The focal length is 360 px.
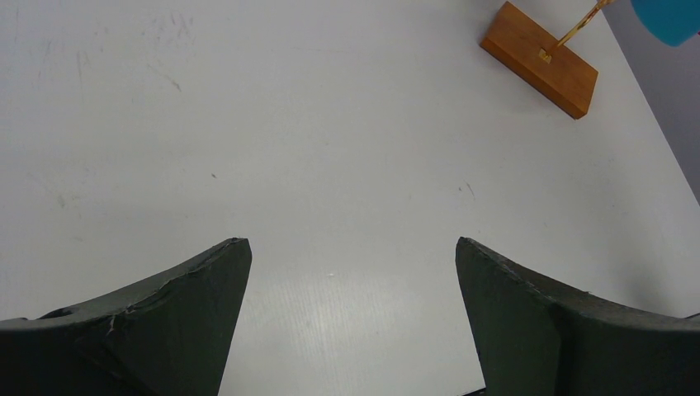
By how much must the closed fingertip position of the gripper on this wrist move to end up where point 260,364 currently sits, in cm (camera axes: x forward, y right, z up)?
(18.4, -8.7, -13.3)

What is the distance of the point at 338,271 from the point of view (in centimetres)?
38.6

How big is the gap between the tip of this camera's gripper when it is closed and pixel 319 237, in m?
0.245

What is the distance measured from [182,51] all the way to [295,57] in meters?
0.134

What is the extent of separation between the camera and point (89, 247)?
0.322m

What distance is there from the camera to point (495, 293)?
10.7 cm

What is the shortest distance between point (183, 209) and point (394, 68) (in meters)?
0.337

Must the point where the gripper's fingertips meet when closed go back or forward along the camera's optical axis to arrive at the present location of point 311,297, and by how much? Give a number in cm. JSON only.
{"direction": "forward", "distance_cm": 21.8}

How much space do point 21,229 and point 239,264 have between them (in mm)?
303

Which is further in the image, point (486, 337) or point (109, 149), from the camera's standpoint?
point (109, 149)

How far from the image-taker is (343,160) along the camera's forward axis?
43.3cm

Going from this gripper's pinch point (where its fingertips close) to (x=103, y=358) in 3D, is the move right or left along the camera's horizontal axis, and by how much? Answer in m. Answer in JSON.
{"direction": "left", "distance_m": 0.044}

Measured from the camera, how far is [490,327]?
0.362ft

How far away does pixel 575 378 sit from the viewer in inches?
2.67

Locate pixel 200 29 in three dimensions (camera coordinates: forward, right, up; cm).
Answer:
(43.3, -18.9, 21.1)

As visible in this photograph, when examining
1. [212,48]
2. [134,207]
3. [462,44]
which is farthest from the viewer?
[462,44]

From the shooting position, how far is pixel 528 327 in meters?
0.086

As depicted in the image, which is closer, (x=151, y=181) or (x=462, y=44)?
(x=151, y=181)

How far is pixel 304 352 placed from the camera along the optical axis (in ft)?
1.144

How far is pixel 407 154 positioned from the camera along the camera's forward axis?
1.524 feet

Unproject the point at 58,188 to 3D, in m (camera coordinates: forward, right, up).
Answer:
(0.329, -0.277, 0.013)

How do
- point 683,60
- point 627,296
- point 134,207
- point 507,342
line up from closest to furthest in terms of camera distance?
point 507,342 → point 134,207 → point 627,296 → point 683,60

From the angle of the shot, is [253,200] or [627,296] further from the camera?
[627,296]

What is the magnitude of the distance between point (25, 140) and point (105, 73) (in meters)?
0.102

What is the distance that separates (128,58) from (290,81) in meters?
0.180

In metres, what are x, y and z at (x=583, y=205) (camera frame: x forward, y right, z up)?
(0.532, 0.342, -0.004)

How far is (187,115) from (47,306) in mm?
220
